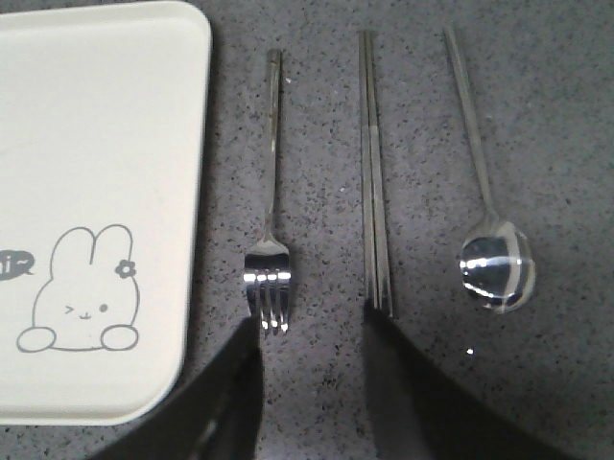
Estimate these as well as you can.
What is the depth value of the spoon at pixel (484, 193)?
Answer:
26.3 cm
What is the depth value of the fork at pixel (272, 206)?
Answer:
27.2 cm
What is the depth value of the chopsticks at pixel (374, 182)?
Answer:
27.1 cm
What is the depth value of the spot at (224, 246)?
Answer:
26.7 cm
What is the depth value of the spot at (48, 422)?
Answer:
22.8 cm
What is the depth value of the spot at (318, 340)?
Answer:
24.3 cm
